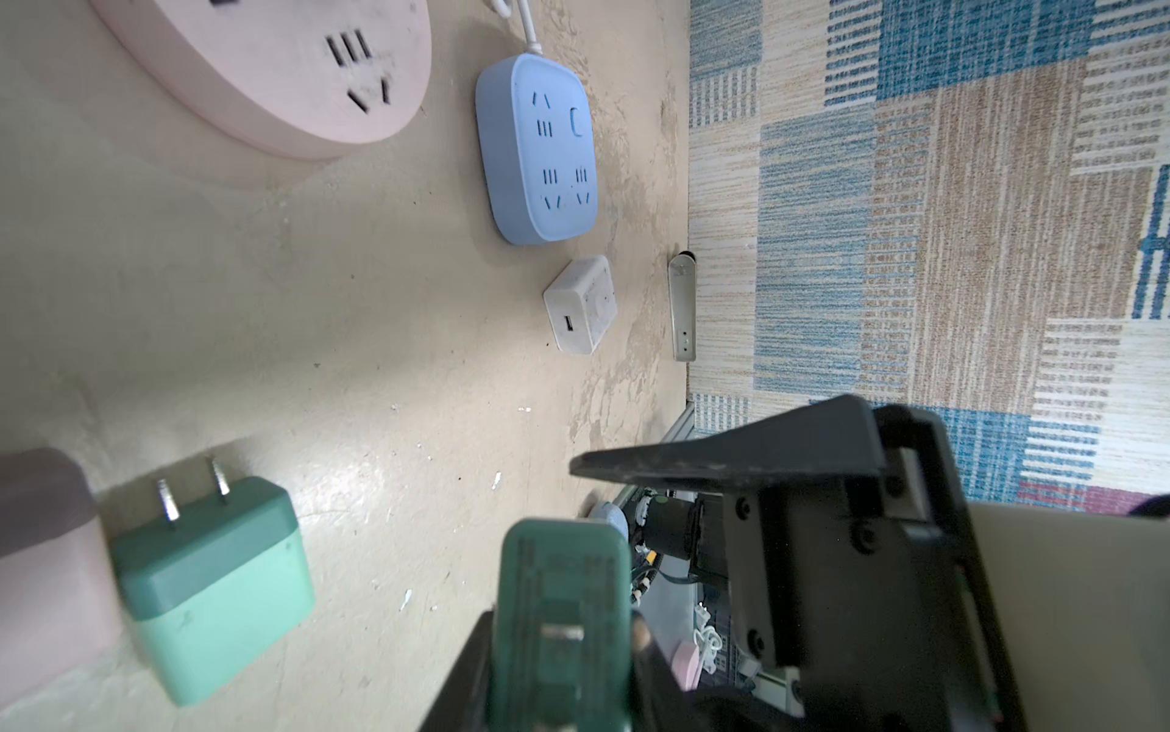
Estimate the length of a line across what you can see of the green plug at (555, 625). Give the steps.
Actual size ~ 2.6 cm
Opposite edges: (492, 625), (629, 625)
Size in the image = 629 - 492 = 137 px
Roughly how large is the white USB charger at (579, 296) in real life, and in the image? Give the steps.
Actual size ~ 6.9 cm
Opposite edges: (572, 261), (592, 353)
Size in the image = sqrt((592 - 572)**2 + (353 - 261)**2) = 94 px
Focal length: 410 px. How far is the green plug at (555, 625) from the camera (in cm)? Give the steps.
Distance from the camera = focal length * actual size / size in the image = 410 * 2.6 / 137 = 7.8 cm
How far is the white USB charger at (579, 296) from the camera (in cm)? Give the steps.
Distance from the camera = focal length * actual size / size in the image = 410 * 6.9 / 94 = 30.1 cm
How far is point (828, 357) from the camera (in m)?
0.645
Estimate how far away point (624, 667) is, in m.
0.075
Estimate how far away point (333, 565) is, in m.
0.176
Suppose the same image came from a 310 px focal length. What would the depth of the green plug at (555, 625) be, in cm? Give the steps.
Distance from the camera = focal length * actual size / size in the image = 310 * 2.6 / 137 = 5.9 cm
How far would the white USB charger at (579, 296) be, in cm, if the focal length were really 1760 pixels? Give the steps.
Distance from the camera = focal length * actual size / size in the image = 1760 * 6.9 / 94 = 129.2 cm
